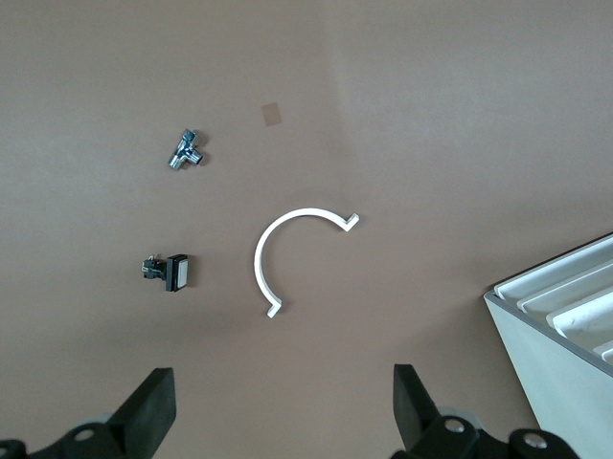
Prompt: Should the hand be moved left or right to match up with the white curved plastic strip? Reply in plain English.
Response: It's right for the white curved plastic strip.

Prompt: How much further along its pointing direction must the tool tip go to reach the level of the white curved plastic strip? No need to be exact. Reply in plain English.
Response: 377 mm along the approach axis.

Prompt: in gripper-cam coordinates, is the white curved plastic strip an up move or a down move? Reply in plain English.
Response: Looks like up.

